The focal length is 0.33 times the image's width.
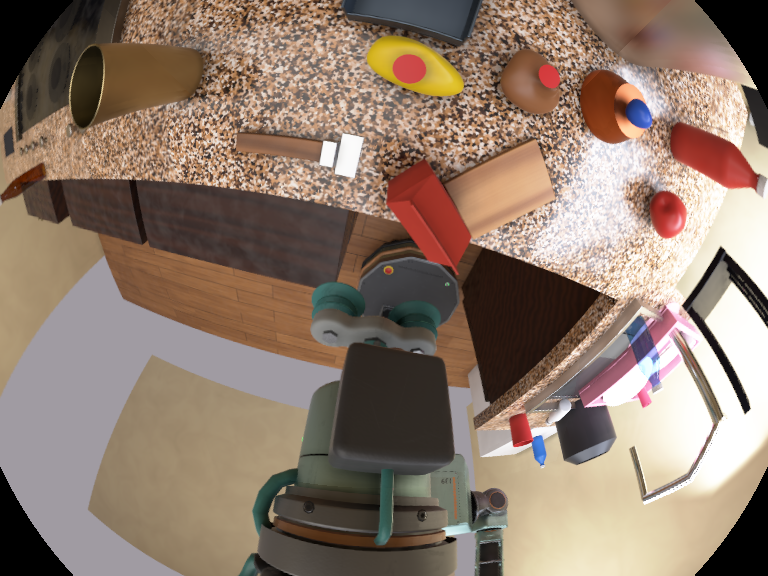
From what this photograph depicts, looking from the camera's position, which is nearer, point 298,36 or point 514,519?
point 298,36

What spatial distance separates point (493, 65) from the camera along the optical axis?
0.694ft

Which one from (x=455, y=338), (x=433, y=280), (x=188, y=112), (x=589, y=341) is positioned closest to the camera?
(x=188, y=112)

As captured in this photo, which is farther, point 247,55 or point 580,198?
point 580,198

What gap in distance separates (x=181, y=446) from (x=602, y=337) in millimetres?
3834

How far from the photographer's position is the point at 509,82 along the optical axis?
0.199m

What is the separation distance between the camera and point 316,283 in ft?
2.058

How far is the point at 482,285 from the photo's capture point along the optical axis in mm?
1314

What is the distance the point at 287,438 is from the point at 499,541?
2868mm

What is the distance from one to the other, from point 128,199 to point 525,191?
3.230ft

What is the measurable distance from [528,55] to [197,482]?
3734 millimetres

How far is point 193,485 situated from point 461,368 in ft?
10.808

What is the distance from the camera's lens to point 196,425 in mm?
2259

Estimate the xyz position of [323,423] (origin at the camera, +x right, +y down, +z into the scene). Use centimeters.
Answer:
(-2.1, 4.7, 7.9)

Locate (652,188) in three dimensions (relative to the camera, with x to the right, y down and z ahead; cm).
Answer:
(51.2, -19.0, 26.3)

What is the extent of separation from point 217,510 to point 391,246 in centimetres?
326.7

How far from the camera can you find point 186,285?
1697mm

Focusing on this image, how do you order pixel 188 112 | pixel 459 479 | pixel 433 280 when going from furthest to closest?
1. pixel 433 280
2. pixel 459 479
3. pixel 188 112

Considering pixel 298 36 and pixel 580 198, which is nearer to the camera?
pixel 298 36

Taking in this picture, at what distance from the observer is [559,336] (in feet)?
2.266

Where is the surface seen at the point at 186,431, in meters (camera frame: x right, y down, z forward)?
(-2.455, 1.784, 2.141)

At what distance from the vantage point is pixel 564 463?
3.775 feet

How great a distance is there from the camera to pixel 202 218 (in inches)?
20.09
